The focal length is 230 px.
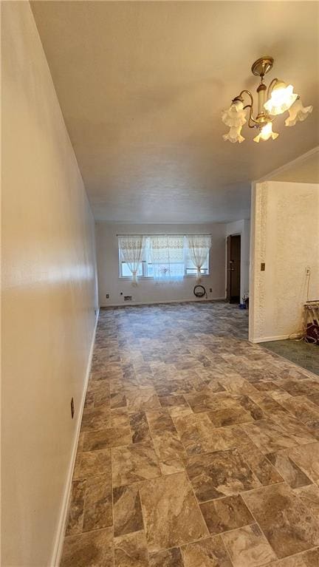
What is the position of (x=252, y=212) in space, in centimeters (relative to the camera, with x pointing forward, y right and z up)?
(329, 134, 102)

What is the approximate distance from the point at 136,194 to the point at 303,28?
2655 millimetres

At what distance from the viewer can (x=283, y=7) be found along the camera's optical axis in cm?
96

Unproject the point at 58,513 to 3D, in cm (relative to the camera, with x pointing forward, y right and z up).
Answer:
(105, -46, -106)

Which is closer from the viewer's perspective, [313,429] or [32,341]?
[32,341]

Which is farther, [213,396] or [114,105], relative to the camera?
[213,396]

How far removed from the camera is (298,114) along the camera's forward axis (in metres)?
1.31

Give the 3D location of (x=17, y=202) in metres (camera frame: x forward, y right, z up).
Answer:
(0.70, -0.44, 0.25)

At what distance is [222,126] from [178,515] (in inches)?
98.7

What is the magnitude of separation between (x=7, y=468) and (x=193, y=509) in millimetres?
1101

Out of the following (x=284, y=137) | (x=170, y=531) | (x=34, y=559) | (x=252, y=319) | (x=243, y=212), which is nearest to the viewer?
(x=34, y=559)

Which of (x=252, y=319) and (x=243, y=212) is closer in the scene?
(x=252, y=319)

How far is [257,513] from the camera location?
1.16 meters

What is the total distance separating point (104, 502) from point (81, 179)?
115 inches

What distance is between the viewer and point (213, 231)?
22.1 ft

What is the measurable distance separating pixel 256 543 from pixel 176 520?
370 mm

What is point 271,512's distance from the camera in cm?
116

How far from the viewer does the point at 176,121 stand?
170 cm

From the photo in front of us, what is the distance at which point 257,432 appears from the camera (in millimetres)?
1690

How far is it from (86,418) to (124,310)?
4.01 m

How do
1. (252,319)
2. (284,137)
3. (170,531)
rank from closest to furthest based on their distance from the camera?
(170,531) < (284,137) < (252,319)

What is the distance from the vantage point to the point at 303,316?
3.59 m

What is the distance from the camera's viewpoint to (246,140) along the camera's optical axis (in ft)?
6.64
